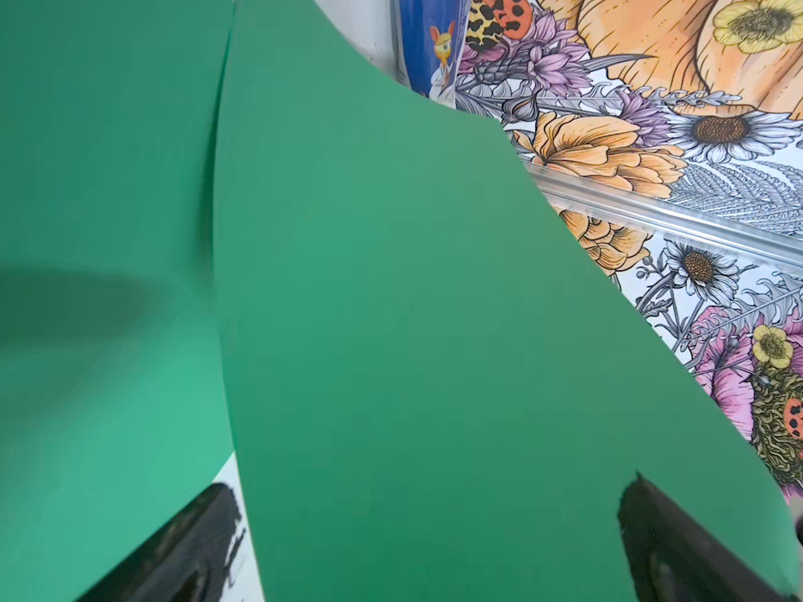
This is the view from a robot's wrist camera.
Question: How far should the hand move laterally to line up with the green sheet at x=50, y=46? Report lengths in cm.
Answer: My estimate is 6.9 cm left.

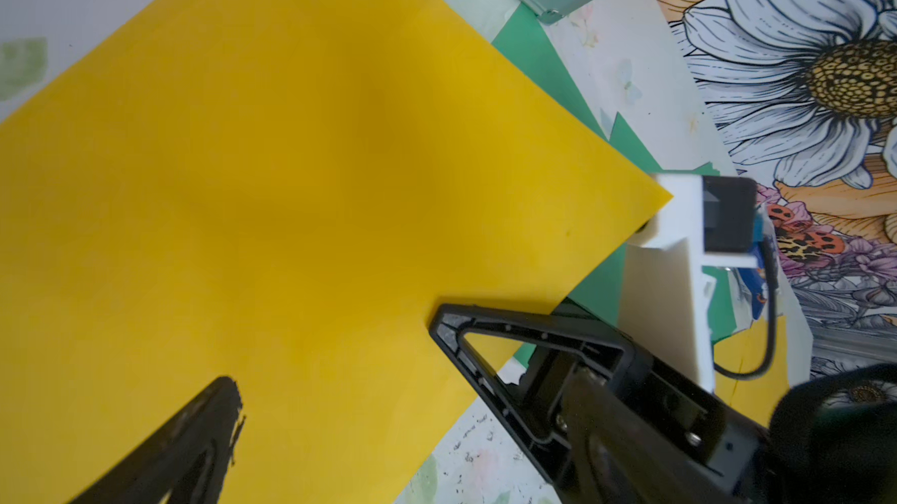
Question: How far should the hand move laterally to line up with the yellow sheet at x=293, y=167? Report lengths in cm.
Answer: My estimate is 5.4 cm left.

